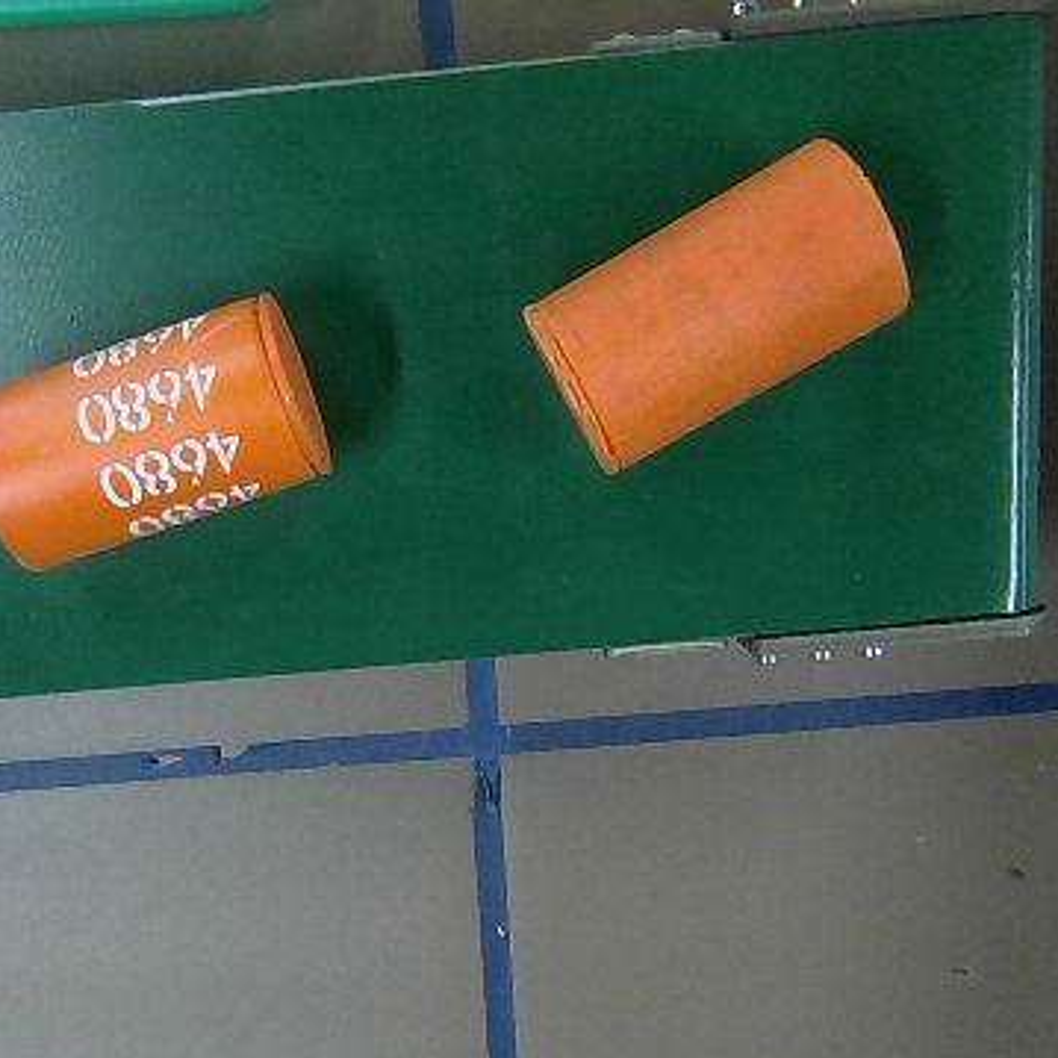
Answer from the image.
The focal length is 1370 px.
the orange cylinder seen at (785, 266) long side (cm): 8.4
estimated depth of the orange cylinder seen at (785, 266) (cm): 32.2
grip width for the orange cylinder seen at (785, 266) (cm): 4.6
